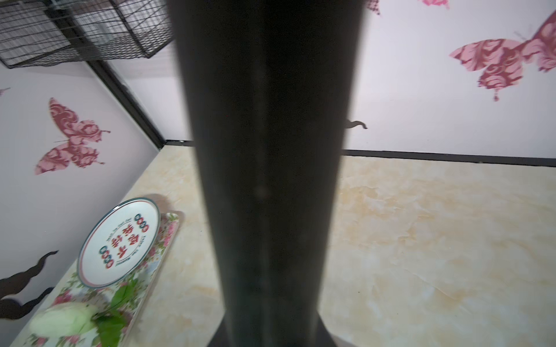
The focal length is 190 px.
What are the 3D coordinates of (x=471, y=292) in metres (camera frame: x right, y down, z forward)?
(0.312, 0.183, 0.302)

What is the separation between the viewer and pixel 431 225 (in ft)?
1.226

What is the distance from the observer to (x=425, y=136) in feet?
1.566

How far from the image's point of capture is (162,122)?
69.7 cm

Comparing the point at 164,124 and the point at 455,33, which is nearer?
the point at 455,33

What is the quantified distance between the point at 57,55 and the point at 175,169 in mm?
349

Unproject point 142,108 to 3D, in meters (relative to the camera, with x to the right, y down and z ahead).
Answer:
(-0.444, -0.188, 0.674)

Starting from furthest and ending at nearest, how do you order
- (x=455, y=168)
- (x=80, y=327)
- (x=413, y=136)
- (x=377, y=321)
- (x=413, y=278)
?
(x=413, y=136) → (x=455, y=168) → (x=80, y=327) → (x=413, y=278) → (x=377, y=321)

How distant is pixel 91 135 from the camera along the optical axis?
1.814 feet

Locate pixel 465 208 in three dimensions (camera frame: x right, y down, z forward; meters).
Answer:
(0.380, 0.075, 0.380)

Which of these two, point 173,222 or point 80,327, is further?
point 173,222

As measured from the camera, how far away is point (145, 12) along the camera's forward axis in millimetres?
413

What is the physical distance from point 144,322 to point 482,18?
2.542ft

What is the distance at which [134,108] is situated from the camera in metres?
0.652

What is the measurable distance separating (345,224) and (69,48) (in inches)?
28.59

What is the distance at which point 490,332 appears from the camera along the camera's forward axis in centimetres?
27.4

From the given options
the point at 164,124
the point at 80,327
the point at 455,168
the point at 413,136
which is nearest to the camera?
the point at 80,327

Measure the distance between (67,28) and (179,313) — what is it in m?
0.630

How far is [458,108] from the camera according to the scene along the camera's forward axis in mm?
418

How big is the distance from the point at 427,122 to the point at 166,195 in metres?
0.702

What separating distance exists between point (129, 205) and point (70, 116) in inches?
10.21

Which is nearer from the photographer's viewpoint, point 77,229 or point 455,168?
point 455,168

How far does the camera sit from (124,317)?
1.199ft
